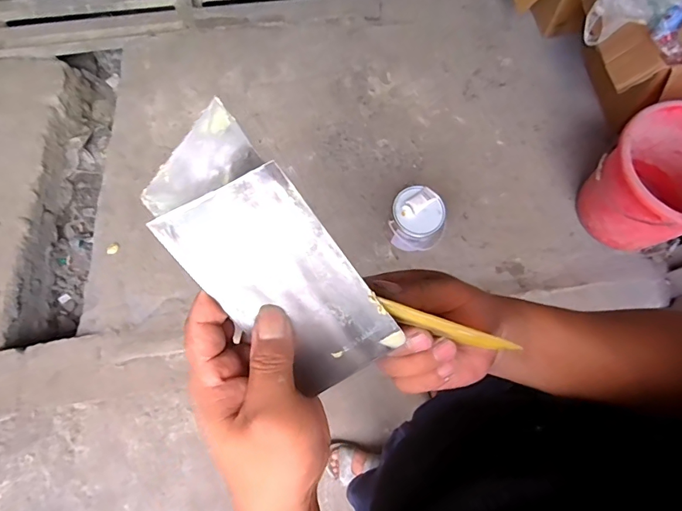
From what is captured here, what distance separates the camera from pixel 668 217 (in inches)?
43.50

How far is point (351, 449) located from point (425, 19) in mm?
1703

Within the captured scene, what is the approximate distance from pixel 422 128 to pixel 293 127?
0.467 meters

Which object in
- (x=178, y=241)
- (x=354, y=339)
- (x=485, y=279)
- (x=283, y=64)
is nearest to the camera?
(x=178, y=241)

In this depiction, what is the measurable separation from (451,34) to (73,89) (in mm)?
1550

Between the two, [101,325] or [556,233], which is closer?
[101,325]

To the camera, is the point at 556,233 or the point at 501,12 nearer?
the point at 556,233

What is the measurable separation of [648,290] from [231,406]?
156.2cm

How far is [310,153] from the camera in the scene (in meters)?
1.499

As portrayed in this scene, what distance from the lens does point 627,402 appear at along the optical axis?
1.019 feet

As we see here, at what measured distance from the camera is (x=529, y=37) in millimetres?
1710

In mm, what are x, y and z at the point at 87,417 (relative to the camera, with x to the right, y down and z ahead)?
(-710, 454, 1195)

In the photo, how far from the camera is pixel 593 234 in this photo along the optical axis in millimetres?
1434

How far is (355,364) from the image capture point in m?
0.255

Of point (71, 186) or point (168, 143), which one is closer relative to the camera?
point (168, 143)

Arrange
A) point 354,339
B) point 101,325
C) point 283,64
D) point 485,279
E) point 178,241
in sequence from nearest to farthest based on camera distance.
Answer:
point 178,241, point 354,339, point 101,325, point 485,279, point 283,64

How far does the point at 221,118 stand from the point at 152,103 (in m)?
1.523

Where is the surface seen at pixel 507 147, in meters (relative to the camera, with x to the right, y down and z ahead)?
(0.589, -0.382, 1.506)

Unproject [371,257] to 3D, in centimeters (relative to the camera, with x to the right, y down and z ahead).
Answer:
(10.2, 0.7, 141.1)

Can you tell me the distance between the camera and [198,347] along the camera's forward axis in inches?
8.85

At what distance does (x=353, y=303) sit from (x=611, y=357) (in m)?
0.209

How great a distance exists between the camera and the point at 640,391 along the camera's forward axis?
12.14 inches

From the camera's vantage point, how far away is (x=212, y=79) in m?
1.602
